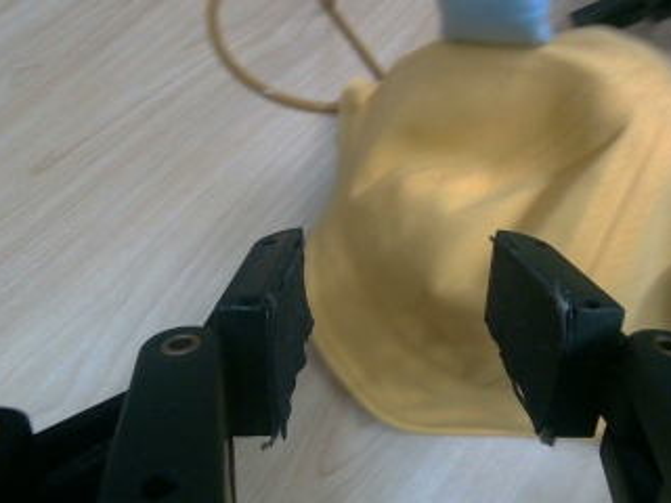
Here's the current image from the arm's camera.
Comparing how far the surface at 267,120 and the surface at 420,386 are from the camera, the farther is the surface at 267,120.
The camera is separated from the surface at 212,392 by 2.4 in.
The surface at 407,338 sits 7.3 in from the camera.
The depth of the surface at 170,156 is 10.6 in.
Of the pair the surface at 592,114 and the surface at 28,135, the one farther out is the surface at 28,135.
